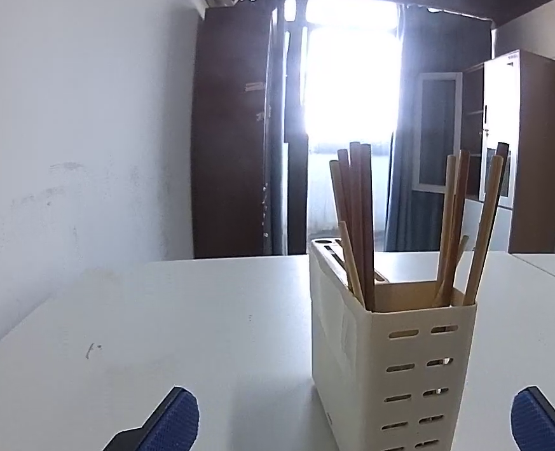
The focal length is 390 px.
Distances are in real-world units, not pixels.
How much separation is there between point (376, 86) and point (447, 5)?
0.970m

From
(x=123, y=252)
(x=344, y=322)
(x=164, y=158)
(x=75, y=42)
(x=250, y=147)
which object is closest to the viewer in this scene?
(x=344, y=322)

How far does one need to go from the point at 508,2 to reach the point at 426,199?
1.909m

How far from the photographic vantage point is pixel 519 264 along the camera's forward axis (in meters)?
0.859

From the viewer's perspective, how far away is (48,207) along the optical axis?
2.714 ft

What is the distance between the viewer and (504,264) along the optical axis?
863 mm

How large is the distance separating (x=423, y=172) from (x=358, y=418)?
303.8 cm

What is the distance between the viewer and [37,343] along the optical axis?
0.541 meters

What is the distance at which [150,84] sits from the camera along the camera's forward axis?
4.916 ft

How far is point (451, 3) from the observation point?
8.723 feet

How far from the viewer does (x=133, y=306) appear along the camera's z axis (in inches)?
27.28

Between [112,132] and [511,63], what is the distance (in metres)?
2.257

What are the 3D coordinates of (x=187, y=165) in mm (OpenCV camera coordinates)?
(-522, -352, 2192)

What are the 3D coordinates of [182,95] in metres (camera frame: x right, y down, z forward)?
(-0.529, -0.705, 1.987)

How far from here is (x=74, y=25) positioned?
835 millimetres

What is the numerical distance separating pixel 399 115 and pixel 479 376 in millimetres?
2877

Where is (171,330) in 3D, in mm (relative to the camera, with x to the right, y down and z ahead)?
(-173, 159, 590)

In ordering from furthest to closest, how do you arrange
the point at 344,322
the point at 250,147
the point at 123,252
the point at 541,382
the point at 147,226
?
the point at 250,147
the point at 147,226
the point at 123,252
the point at 541,382
the point at 344,322

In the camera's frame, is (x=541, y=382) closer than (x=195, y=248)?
Yes

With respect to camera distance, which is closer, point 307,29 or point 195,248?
point 195,248

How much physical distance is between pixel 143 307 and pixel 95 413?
12.48 inches

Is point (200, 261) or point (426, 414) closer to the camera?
point (426, 414)

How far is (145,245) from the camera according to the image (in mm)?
1527
